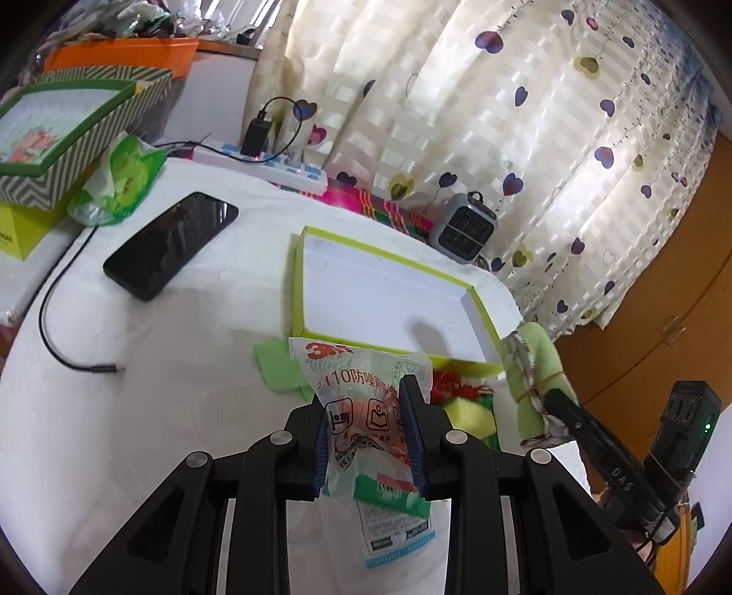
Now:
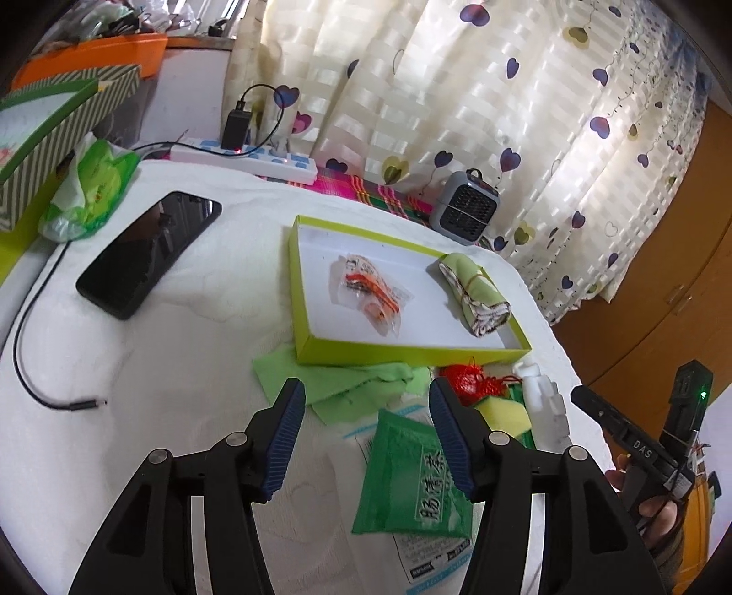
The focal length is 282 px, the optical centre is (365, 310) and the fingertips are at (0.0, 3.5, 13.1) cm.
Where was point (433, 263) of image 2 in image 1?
[425, 279]
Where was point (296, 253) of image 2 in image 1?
[301, 258]
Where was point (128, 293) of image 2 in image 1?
[146, 279]
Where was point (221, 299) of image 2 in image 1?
[232, 292]
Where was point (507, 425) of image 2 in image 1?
[472, 427]
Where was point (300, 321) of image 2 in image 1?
[298, 316]
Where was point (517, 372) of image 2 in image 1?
[492, 383]
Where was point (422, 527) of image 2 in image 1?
[382, 498]
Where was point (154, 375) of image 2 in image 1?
[169, 350]
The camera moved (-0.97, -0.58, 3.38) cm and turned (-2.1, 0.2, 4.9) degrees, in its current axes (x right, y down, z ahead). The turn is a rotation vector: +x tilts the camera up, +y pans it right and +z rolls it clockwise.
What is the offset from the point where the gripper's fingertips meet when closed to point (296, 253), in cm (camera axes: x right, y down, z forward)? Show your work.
In image 1: (301, 258)
Lens distortion: small
With the camera's turn undone = (301, 258) rotated by (2.1, -0.2, -4.9) degrees = (295, 253)
Shift in x = 295 - 296 = -1 px, too small to triangulate
Estimated depth: about 23.9 cm
Right of the camera: about -6.1 cm
Down from the camera: about -5.0 cm
From the fingertips = (right, down, depth) - fingertips = (-6.1, -5.0, 23.9) - (0.0, 3.5, 13.1) = (-6.1, -8.5, 10.8) cm
Is that point where the fingertips would close? no
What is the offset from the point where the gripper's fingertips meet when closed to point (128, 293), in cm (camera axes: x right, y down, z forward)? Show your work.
In image 1: (146, 279)
Lens distortion: too large to triangulate
Estimated depth: about 15.8 cm
Right of the camera: about -18.0 cm
Down from the camera: about -1.3 cm
From the fingertips = (right, down, depth) - fingertips = (-18.0, -1.3, 15.8) - (0.0, 3.5, 13.1) = (-18.0, -4.8, 2.7) cm
Is that point where the fingertips would close? no
